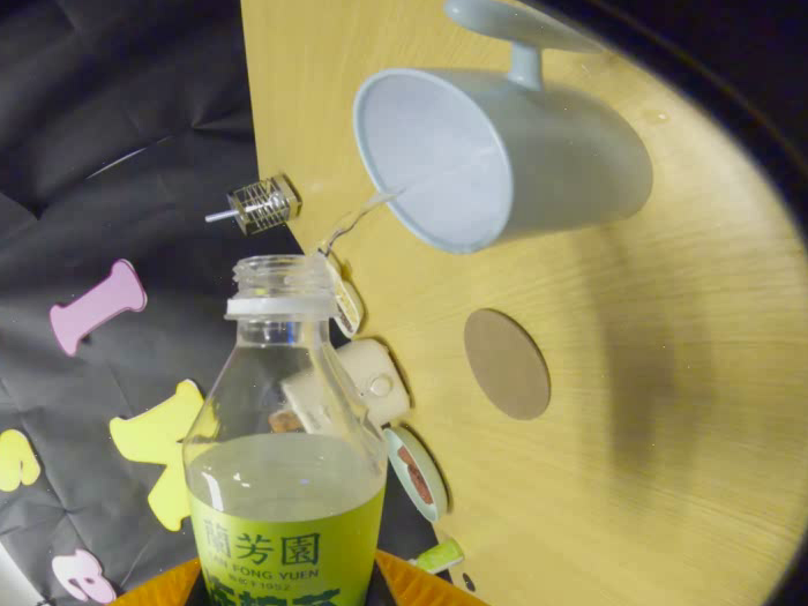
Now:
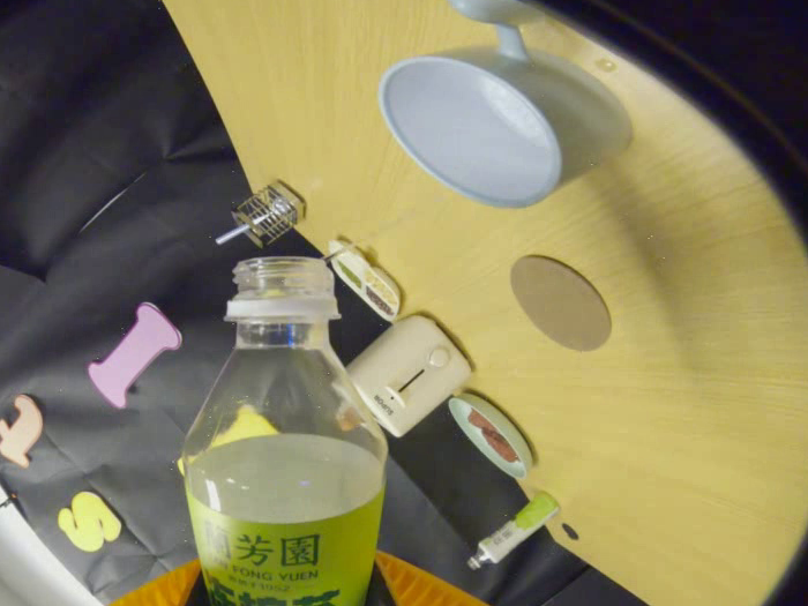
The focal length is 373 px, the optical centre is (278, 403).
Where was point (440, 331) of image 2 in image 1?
[389, 361]
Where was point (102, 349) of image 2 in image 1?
[69, 294]
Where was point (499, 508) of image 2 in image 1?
[408, 543]
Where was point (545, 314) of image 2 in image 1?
[488, 370]
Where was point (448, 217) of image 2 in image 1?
[425, 251]
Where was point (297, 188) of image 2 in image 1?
[297, 186]
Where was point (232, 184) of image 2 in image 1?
[244, 166]
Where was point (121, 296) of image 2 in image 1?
[103, 247]
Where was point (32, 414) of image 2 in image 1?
out of view
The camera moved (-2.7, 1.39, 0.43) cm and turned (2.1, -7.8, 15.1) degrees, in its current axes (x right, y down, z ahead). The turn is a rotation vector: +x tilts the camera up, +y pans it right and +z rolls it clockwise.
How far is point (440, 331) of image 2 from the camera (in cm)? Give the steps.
Match in image 1: (389, 361)
Lens distortion: too large to triangulate
Depth by eye ≈ 47.8 cm
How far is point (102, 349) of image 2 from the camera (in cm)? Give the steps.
Match in image 1: (69, 294)
Lens distortion: too large to triangulate
Depth by eye ≈ 86.7 cm
